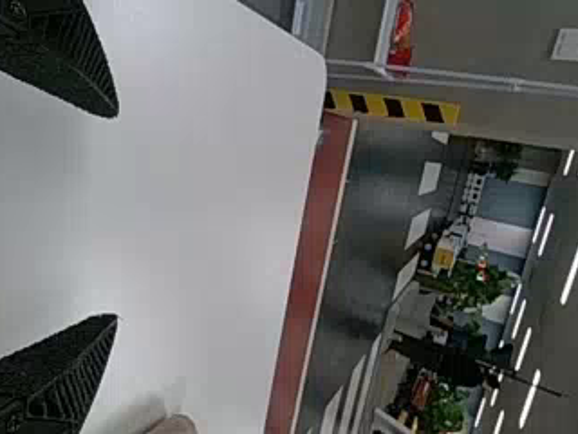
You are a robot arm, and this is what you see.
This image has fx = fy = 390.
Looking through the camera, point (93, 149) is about 0.25 meters away.
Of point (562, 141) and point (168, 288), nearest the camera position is point (168, 288).
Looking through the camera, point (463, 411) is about 10.02 meters away.
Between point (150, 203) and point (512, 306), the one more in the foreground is point (150, 203).
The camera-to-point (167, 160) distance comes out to 0.31 meters.
